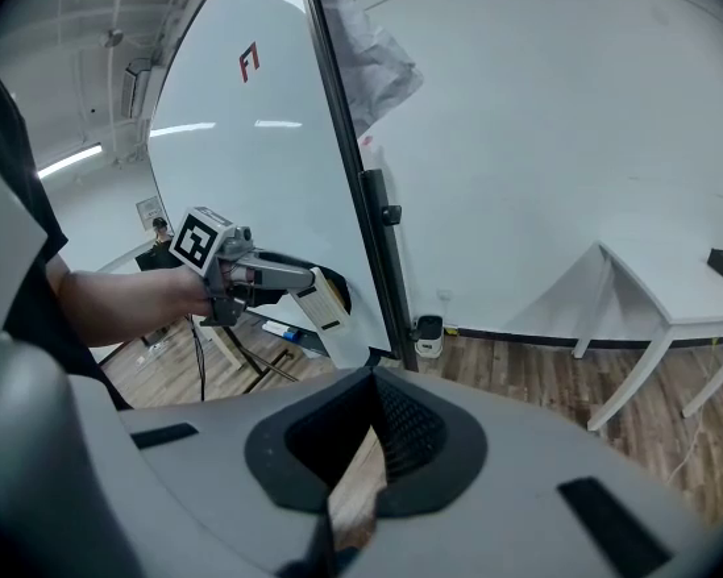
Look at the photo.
From the lens, point (514, 271) is about 95.8 cm away.
From the lens, the eraser at (320, 295) is about 28.6 cm away.
From the lens, point (461, 140) is about 74.1 cm away.
From the lens, point (281, 371) is about 103.4 cm away.
